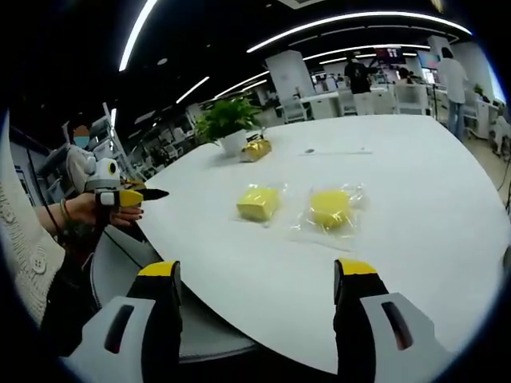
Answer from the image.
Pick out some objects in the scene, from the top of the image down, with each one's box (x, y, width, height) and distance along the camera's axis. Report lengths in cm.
- gray chair: [338, 89, 19, 27]; 242.1 cm
- green potted plant: [196, 97, 64, 59]; 78.8 cm
- gray chair: [280, 97, 27, 27]; 321.6 cm
- gold foil package: [240, 139, 31, 23]; 73.5 cm
- gray chair: [164, 144, 20, 16]; 503.9 cm
- yellow sponge: [237, 188, 42, 33]; 37.5 cm
- yellow sponge: [311, 190, 40, 39]; 27.8 cm

